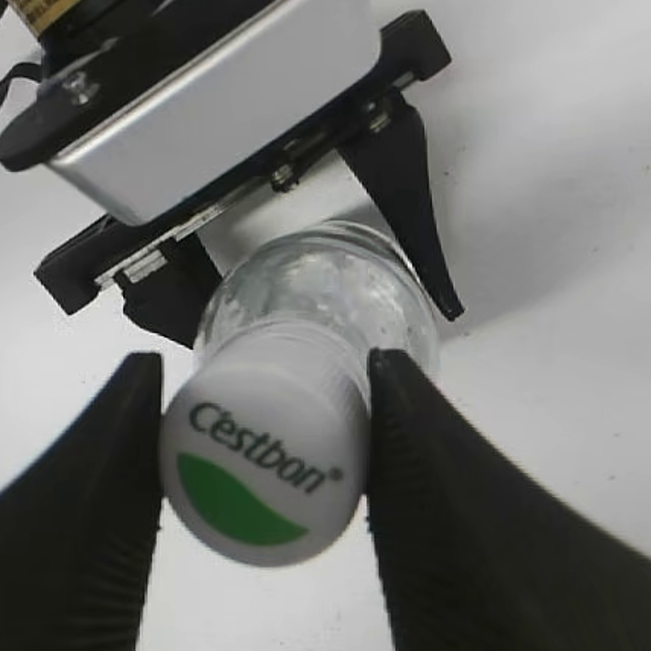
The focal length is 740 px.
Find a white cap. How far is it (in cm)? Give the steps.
Pixel: (266, 429)
Endpoints: (265, 327), (265, 565)
Size in pixels = 565 - 327 = 238 px
True size ~ 3.4 cm
Distance from the camera = focal length * true size / size in pixels = 740 * 3.4 / 238 = 10.6 cm
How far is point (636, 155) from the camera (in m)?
0.259
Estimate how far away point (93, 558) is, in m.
0.077
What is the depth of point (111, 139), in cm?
14.2
